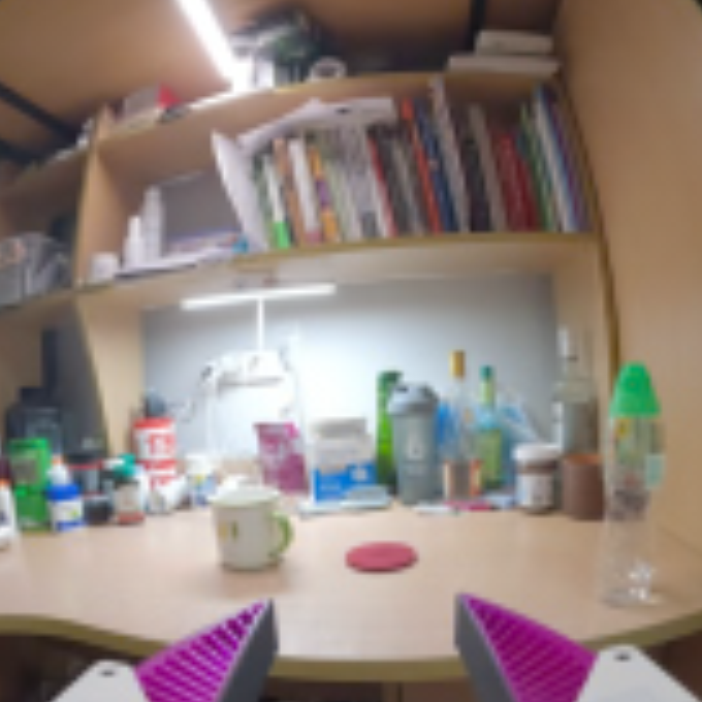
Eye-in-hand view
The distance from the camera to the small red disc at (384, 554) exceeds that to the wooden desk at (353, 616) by 15.1 cm.
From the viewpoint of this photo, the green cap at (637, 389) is 34.5 cm away.
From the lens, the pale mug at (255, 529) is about 51.3 cm away.
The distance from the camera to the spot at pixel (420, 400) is 78.1 cm.
